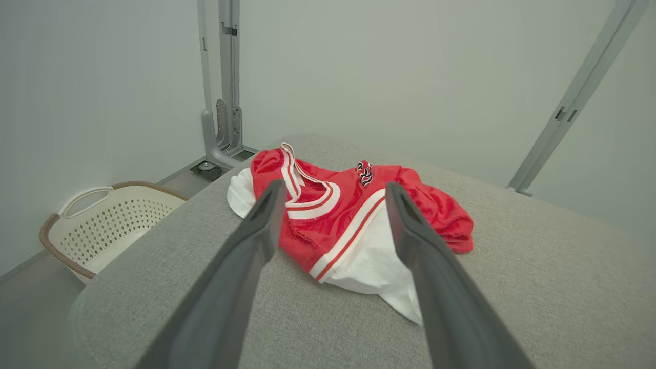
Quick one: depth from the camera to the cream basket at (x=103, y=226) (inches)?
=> Somewhere near 21.9 in.
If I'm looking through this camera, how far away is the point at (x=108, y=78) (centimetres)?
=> I'd say 49.0 cm.
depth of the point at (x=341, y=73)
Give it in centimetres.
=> The depth is 72.2 cm.
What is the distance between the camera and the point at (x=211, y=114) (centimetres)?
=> It's roughly 79.2 cm from the lens.
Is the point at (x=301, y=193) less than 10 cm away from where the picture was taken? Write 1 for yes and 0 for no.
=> 0
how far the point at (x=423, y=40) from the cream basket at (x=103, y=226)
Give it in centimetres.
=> My estimate is 88.6 cm.
